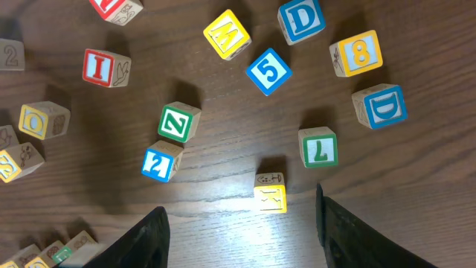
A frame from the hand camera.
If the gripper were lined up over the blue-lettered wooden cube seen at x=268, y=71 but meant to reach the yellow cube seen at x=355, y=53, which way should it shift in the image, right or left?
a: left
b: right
b
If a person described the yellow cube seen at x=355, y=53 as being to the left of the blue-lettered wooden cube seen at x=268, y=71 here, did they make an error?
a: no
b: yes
b
